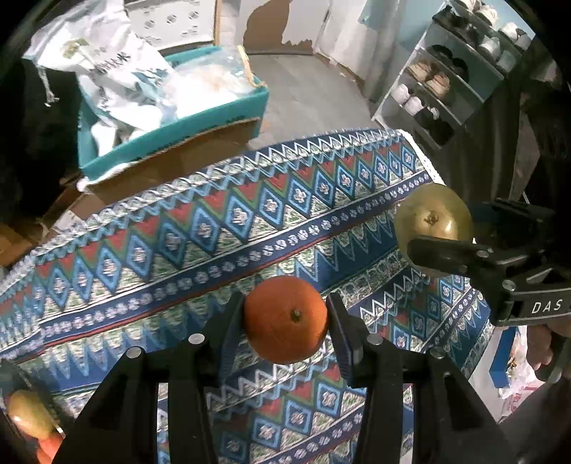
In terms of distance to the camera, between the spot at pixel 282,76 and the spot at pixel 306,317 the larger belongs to the spot at pixel 282,76.
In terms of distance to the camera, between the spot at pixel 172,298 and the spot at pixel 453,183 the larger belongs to the spot at pixel 453,183.
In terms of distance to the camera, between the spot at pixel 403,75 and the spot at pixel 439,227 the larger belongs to the spot at pixel 403,75.
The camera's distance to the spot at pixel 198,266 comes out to eight inches.
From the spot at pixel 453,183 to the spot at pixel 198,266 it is thirty-three inches.
